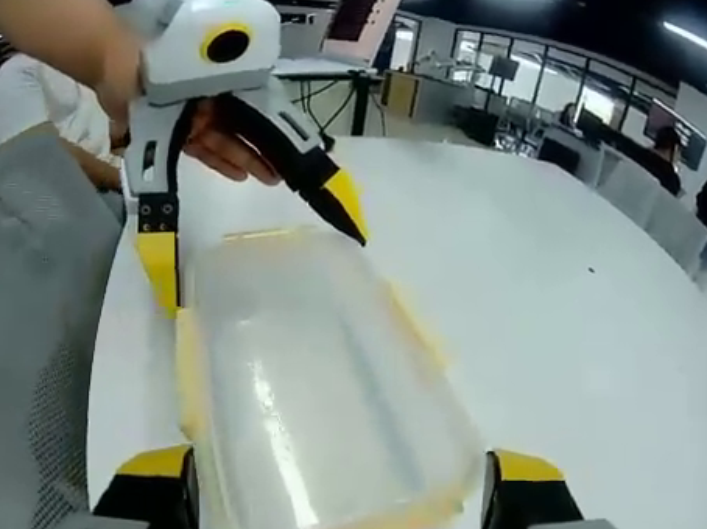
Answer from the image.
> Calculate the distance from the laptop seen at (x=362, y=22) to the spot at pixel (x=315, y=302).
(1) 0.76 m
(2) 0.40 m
1
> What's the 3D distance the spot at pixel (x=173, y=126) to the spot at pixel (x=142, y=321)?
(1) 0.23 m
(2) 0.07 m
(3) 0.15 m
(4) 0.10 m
3
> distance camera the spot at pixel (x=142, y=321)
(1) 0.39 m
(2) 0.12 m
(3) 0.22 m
3
